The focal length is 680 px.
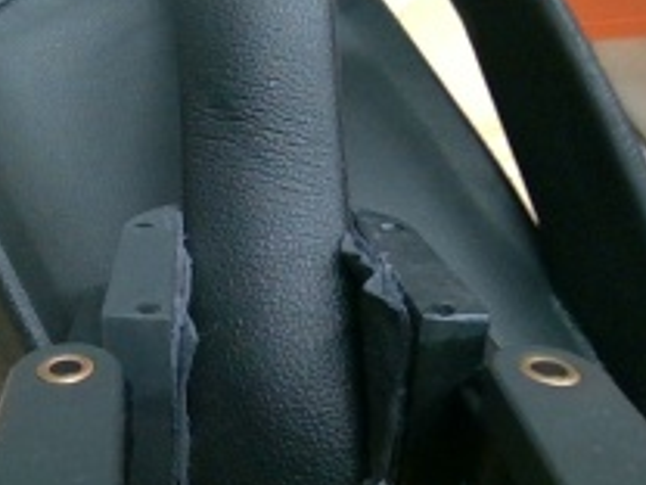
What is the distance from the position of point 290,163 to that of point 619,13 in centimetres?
12.0

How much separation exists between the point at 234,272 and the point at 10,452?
4.2 cm

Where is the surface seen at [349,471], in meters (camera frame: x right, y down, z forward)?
(0.003, 0.028, 0.085)

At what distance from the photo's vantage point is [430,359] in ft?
0.261

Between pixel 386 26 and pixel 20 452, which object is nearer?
pixel 20 452

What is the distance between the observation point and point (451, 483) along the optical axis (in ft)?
0.277

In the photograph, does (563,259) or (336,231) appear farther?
(563,259)

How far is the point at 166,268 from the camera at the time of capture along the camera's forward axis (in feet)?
0.274

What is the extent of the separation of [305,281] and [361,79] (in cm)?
9.8

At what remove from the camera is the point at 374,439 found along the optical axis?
3.43 inches

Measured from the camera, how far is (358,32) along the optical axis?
0.598 feet

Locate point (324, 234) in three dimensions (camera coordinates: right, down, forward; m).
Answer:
(0.000, -0.001, 0.095)

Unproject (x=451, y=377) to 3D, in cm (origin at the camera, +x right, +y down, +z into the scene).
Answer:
(1.4, 1.5, 8.1)

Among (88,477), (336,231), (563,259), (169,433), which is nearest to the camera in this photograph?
(88,477)

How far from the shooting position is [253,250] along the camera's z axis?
0.303 ft

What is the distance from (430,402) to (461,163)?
0.106 m

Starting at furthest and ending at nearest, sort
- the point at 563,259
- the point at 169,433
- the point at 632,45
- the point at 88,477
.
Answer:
the point at 632,45
the point at 563,259
the point at 169,433
the point at 88,477

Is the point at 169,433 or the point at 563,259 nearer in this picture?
the point at 169,433

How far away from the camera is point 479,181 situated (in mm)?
177

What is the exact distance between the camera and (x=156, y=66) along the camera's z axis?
141 millimetres

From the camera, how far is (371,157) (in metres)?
0.169
